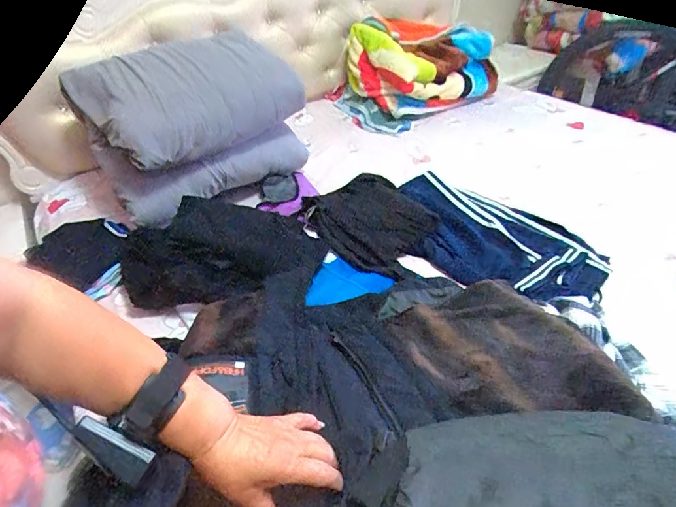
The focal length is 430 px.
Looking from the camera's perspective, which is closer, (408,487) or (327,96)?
(408,487)

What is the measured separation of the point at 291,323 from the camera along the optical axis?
2.436 ft

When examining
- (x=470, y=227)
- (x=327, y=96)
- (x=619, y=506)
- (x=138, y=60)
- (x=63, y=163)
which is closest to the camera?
(x=619, y=506)

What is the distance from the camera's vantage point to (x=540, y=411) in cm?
44.4

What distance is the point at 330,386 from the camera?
57.5 centimetres

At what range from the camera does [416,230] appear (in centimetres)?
101.8

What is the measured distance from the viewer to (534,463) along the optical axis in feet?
1.26

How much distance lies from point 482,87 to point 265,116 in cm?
100.1

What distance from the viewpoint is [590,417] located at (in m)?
0.42

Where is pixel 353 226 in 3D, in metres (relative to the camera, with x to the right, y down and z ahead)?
(0.038, -0.066, 1.047)

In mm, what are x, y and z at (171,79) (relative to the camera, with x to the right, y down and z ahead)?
(-410, -429, 1056)

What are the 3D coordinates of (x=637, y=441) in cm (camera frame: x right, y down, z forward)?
(27.1, 17.0, 38.8)

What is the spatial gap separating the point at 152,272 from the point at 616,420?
86.4cm

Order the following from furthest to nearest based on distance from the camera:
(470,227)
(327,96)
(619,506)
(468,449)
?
(327,96)
(470,227)
(468,449)
(619,506)

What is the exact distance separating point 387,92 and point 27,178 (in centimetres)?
118.6

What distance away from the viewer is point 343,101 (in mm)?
1725

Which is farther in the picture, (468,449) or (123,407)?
(468,449)

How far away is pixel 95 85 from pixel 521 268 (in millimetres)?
1078

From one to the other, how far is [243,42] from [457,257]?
825mm

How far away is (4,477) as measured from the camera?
8.52 inches

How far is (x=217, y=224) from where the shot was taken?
100.0cm

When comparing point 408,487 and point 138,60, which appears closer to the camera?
point 408,487

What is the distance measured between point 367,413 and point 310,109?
1.44 meters
